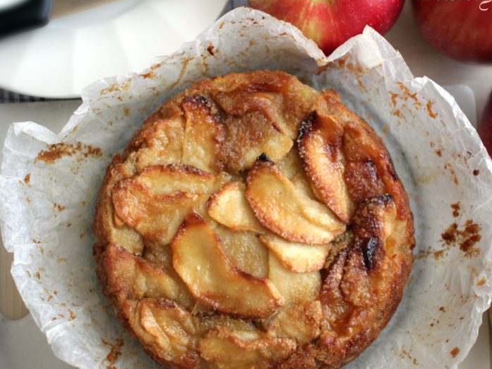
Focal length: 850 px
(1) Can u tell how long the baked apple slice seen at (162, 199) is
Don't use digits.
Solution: Five centimetres
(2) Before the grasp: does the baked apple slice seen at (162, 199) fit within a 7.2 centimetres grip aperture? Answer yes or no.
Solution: Yes
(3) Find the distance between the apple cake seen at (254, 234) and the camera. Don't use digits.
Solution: Forty-one centimetres
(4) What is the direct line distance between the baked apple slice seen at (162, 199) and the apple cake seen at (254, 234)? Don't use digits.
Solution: Five centimetres
